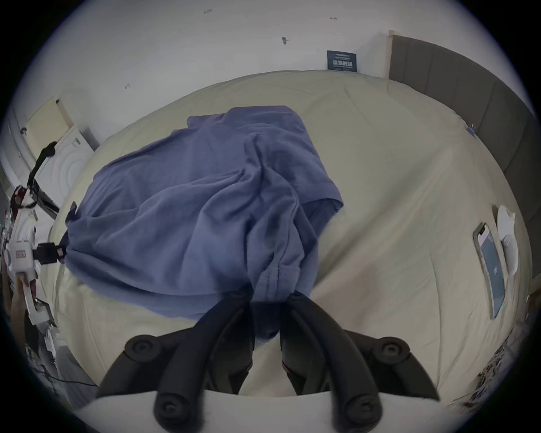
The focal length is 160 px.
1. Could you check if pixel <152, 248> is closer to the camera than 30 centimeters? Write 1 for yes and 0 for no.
1
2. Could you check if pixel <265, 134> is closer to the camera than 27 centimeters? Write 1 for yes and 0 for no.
1
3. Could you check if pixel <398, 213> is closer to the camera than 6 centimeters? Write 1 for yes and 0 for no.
0
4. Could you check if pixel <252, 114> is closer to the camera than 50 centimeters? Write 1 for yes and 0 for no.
1
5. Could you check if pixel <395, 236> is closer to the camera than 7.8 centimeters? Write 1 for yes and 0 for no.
0
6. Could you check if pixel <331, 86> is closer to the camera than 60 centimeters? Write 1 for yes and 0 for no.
1
